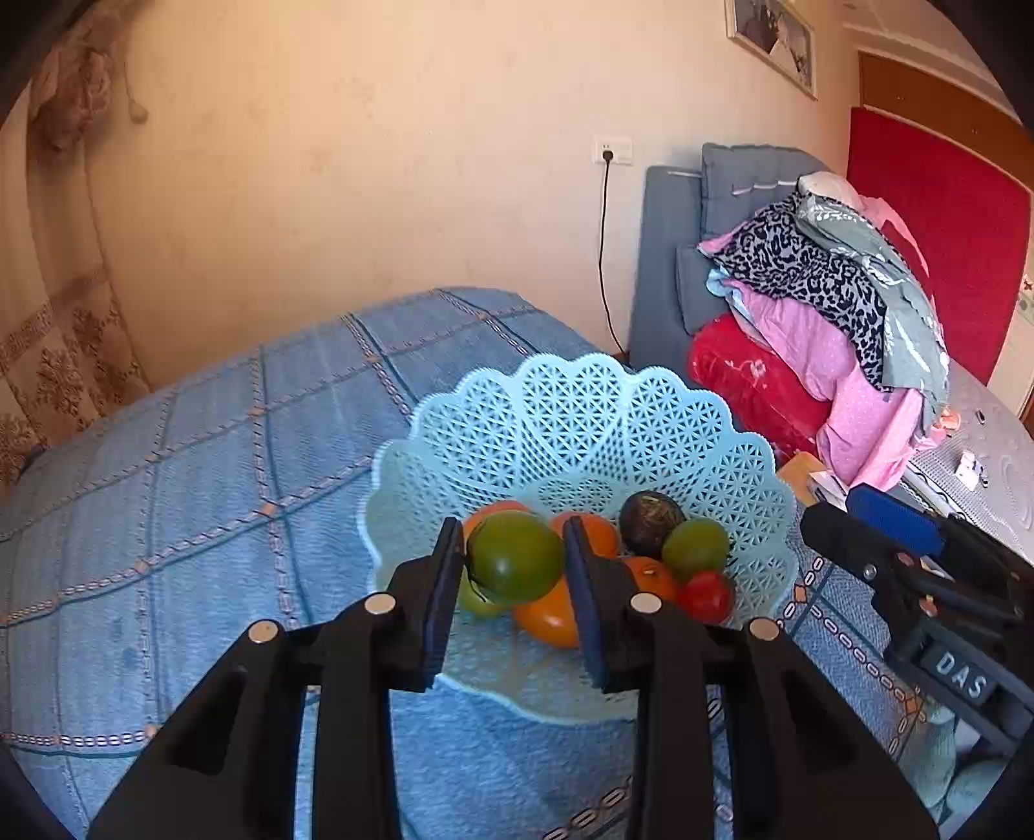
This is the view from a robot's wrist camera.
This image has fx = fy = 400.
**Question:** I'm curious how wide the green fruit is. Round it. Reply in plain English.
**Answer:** The breadth of the green fruit is about 1 inch.

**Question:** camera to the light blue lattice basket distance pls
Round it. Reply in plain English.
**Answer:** The camera's distance to the light blue lattice basket comes out to 10 inches.

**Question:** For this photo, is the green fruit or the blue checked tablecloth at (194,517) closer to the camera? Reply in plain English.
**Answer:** Between the green fruit and the blue checked tablecloth, the one closer to the camera is the green fruit.

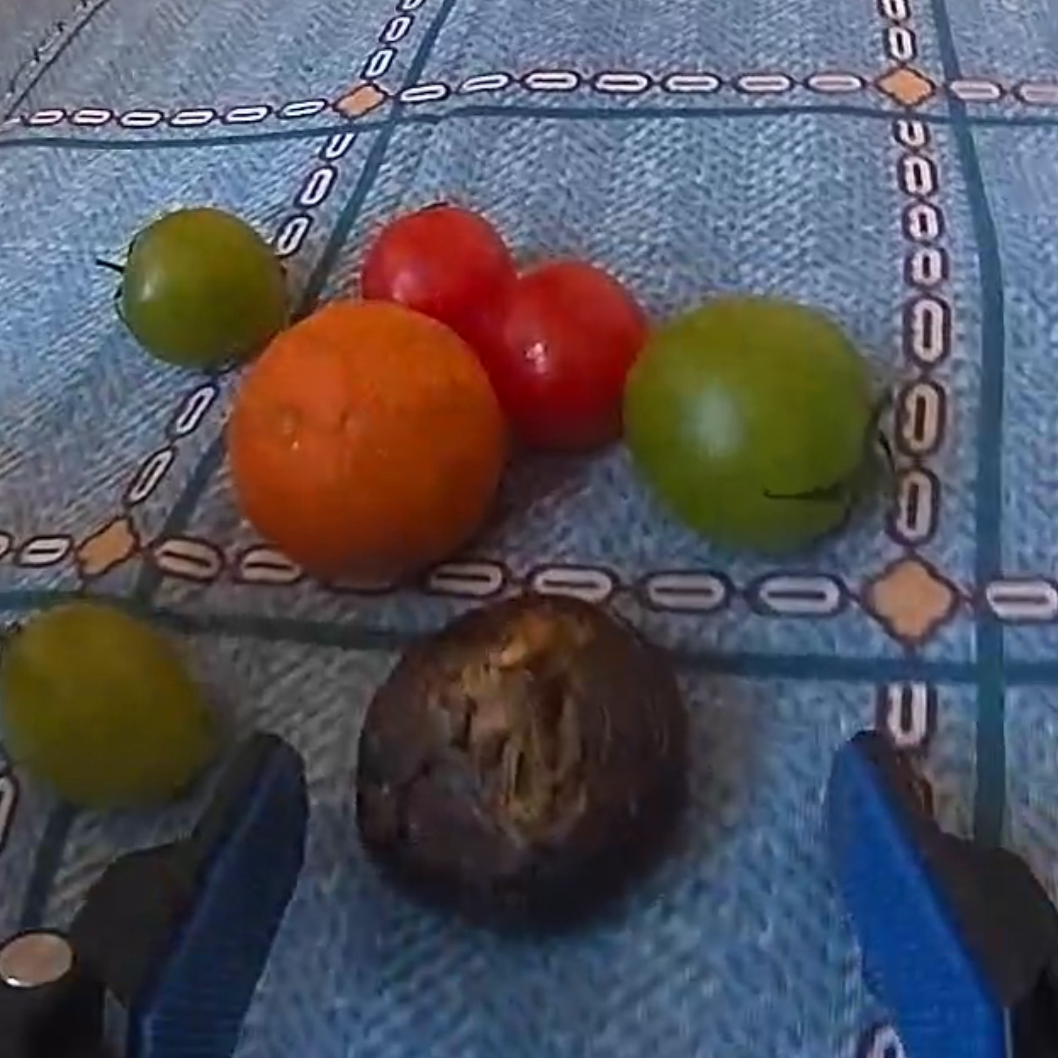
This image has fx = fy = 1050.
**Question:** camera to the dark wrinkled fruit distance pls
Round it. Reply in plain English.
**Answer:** The camera's distance to the dark wrinkled fruit comes out to 4 inches.

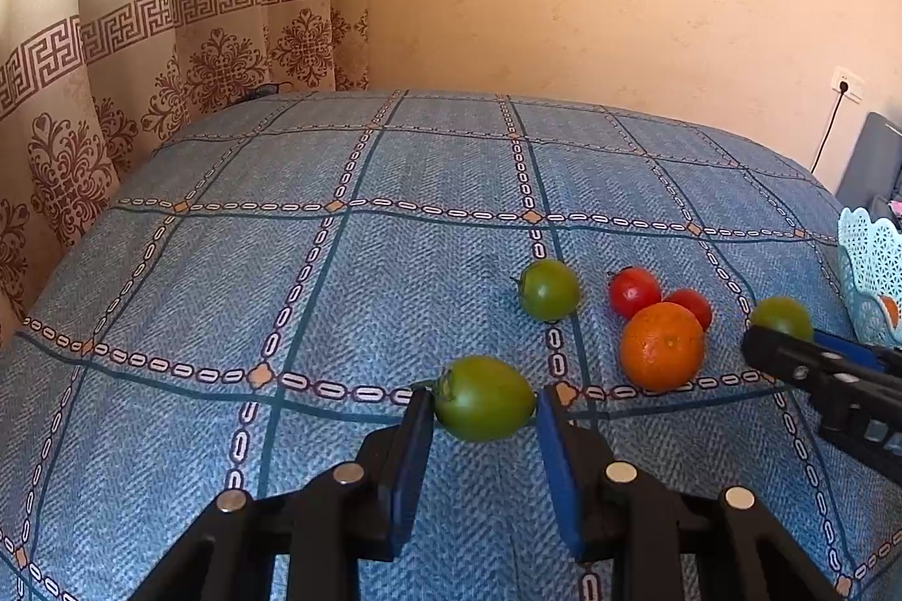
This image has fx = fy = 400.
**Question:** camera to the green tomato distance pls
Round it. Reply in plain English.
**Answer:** The camera's distance to the green tomato comes out to 4 inches.

